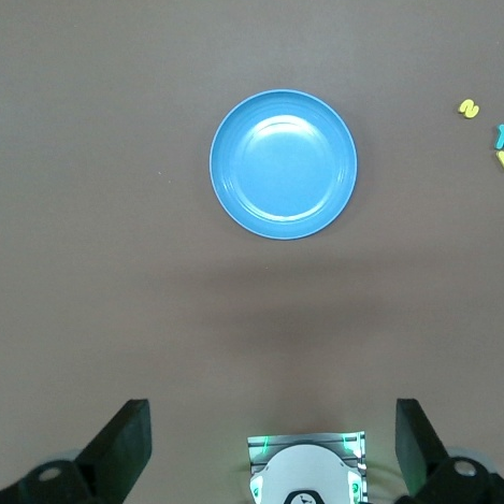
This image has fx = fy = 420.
the blue plate seen at <282, 155> observed depth (cm): 57
the blue plate seen at <282, 155> width across (cm): 20
